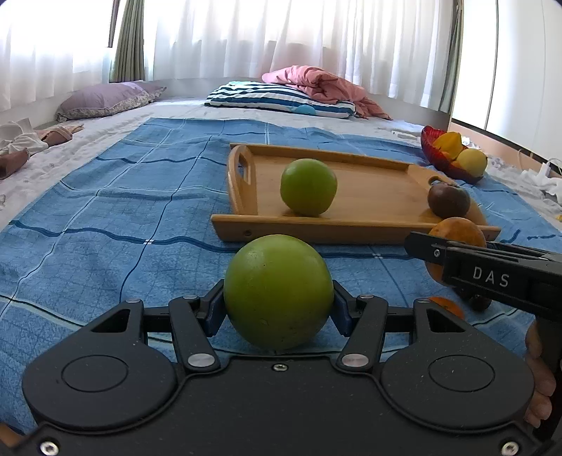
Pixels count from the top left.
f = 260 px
- Find the distance between the green fruit located at (279,290) and the camera.
[1] 23 cm [2] 11 cm
- [2]
- Not the length, the width: how wide is the green fruit located at (279,290)?
[1] 2 cm [2] 1 cm [3] 3 cm [4] 5 cm
- [4]
- Depth reading at the blue cloth?
[1] 22 cm [2] 13 cm [3] 7 cm [4] 4 cm
- [1]
- Is the dark purple fruit located at (448,201) nearer to the camera than the wooden tray, or the other way round?
[1] the dark purple fruit [2] the wooden tray
- [2]
- Which sits further from the lens, the red bowl or the orange?
[1] the orange [2] the red bowl
- [2]
